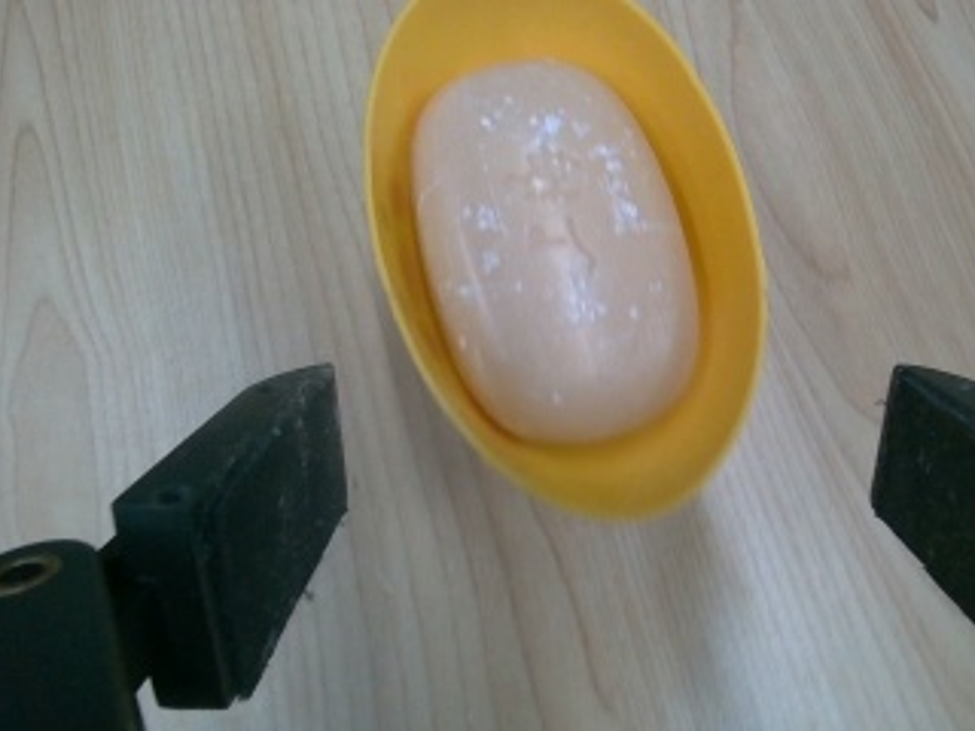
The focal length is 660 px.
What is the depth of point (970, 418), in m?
0.08
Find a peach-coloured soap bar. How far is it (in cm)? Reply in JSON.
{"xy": [562, 251], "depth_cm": 13.4}
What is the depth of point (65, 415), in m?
0.18
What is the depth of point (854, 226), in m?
0.19
